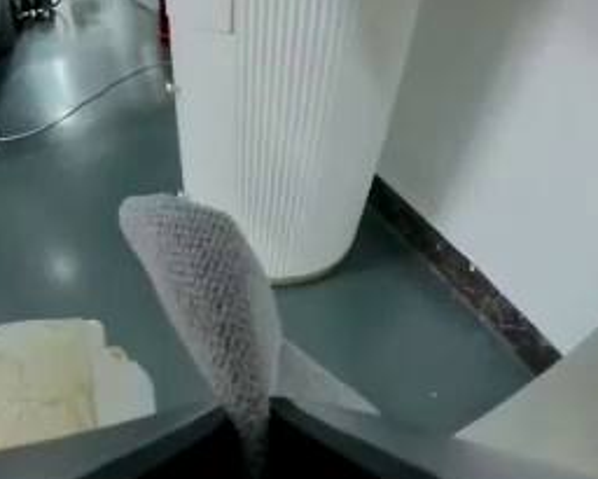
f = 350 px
Query: Where along the depth axis is the point at x=442, y=424, counting from the camera in cm? A rough figure will do.
Result: 58 cm
Query: Checking: how far is the point at x=57, y=295 from my camera right now in cm? A rough figure will do.
Result: 64 cm
Query: What's the length of the vector from the point at x=428, y=103 to the point at x=267, y=410 in cm? A rough figure will do.
Result: 77 cm
Query: Please tell me the depth of the point at x=421, y=22 as seen from the camera. Report lengths in cm. A rough figure will do.
Result: 66 cm
